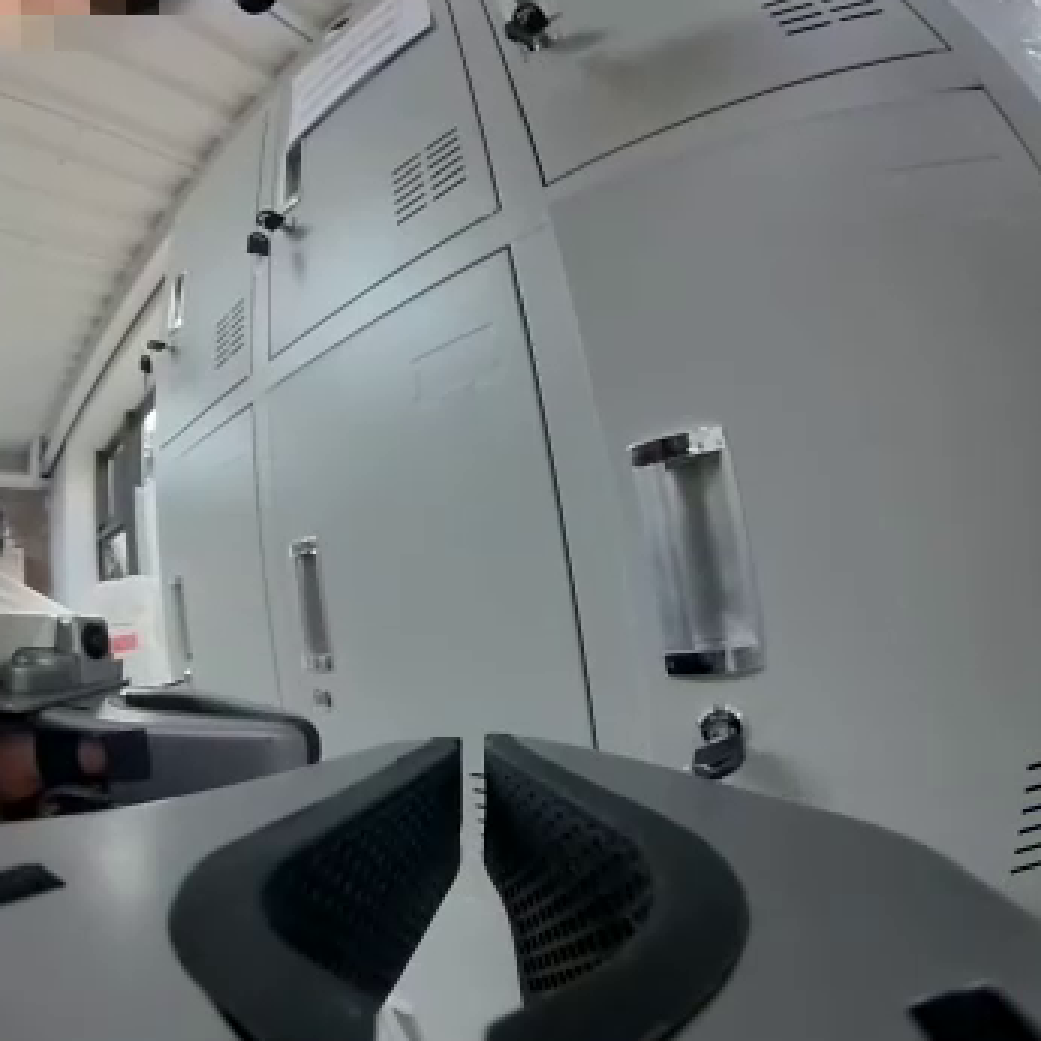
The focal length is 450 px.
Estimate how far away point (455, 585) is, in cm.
27.2
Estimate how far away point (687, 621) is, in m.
0.187
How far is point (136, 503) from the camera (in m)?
2.140
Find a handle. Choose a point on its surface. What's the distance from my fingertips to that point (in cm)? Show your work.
Where the fingertips would meet: at (464, 719), depth ≈ 10.7 cm
Handle: at (699, 552), depth ≈ 18.6 cm
Forward = object depth − fingertip depth = 18.6 − 10.7 = 7.9 cm
Right of the fingertips ≈ 9.7 cm
Down from the fingertips ≈ -3.3 cm
Straight-line distance = √(forward² + right² + down²) = √(7.9² + 9.7² + (-3.3)²) = 12.9 cm
